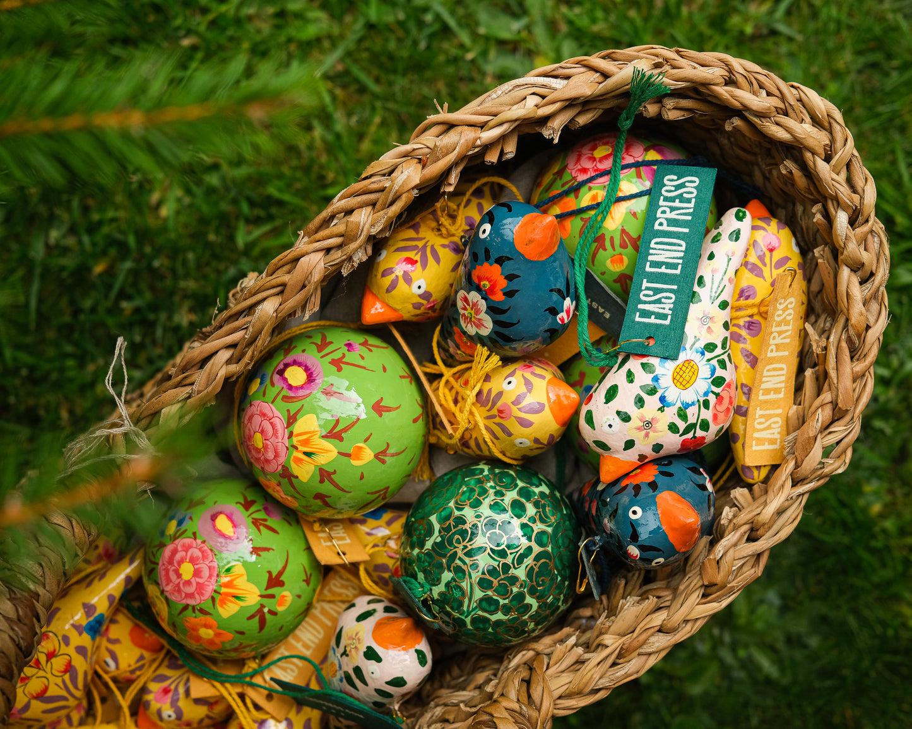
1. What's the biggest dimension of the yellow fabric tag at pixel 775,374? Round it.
8 cm
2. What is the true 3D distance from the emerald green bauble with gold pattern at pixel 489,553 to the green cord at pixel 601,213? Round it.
14 cm
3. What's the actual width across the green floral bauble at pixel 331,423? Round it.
7 cm
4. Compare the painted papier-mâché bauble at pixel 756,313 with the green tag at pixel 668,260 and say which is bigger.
The painted papier-mâché bauble
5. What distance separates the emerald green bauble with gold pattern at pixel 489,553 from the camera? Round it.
34 cm
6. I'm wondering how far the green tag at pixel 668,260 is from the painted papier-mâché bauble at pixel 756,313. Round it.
5 cm
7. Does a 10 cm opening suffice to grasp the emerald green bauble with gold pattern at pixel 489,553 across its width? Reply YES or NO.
YES
